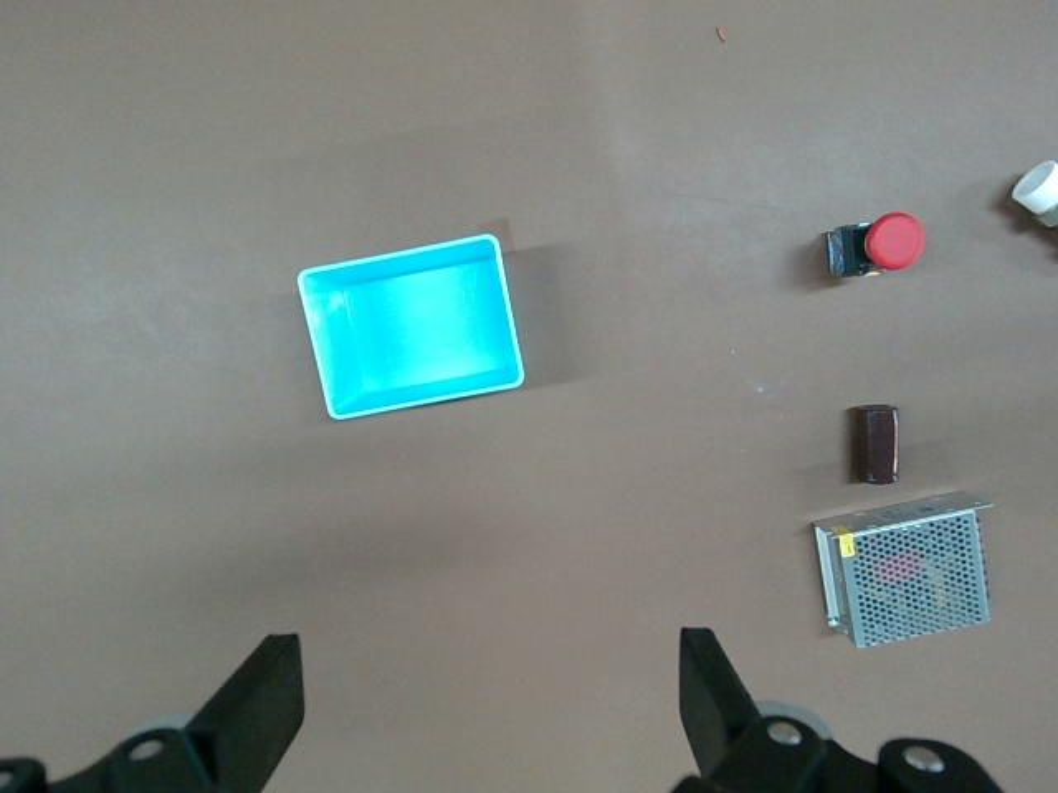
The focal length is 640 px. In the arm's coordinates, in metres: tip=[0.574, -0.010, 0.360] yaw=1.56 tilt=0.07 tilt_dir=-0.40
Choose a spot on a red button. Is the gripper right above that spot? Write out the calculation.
Red button: at (895, 240)
Going straight down, the gripper lands at: (533, 411)
Gap right in the picture ≈ 0.253 m
Gap up in the picture ≈ 0.128 m
Picture right, in the arm's axes = (cos(yaw), sin(yaw)) = (cos(1.56), sin(1.56)) = (0.011, 1.000)
Picture up, in the arm's axes = (-sin(yaw), cos(yaw)) = (-1.000, 0.011)
Move = gap right × picture right + gap up × picture up = 0.253 × (0.011, 1.000) + 0.128 × (-1.000, 0.011) = (-0.125, 0.254) m
Goal = tip + move = (0.574, -0.010) + (-0.125, 0.254) = (0.449, 0.244) m
Length of the move = √((-0.125)² + 0.254²) = 0.283 m
Lined up (within 0.02 m)? 0.283 ≥ 0.02, so no
